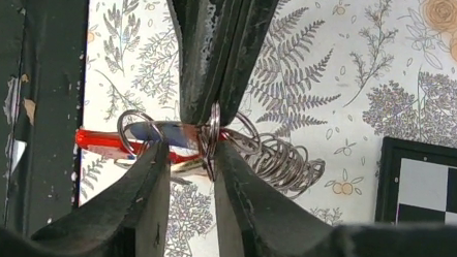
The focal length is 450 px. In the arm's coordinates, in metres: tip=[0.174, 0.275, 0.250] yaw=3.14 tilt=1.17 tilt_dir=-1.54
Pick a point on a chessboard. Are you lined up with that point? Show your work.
Chessboard: pixel (443, 184)
Spot straight below the gripper: (221, 199)
Error right in the image ≈ 0.175 m
Error up in the image ≈ 0.007 m
Image right, in the arm's axes = (cos(yaw), sin(yaw)) = (cos(3.14), sin(3.14)) = (-1.000, 0.002)
Image up, in the arm's axes = (-sin(yaw), cos(yaw)) = (-0.002, -1.000)
Move = error right × image right + error up × image up = 0.175 × (-1.000, 0.002) + 0.007 × (-0.002, -1.000) = (-0.175, -0.007) m
New position = tip + move = (0.174, 0.275) + (-0.175, -0.007) = (-0.001, 0.268) m
Distance to move = √((-0.175)² + (-0.007)²) = 0.175 m
Lined up (within 0.02 m)? 0.175 ≥ 0.02, so no
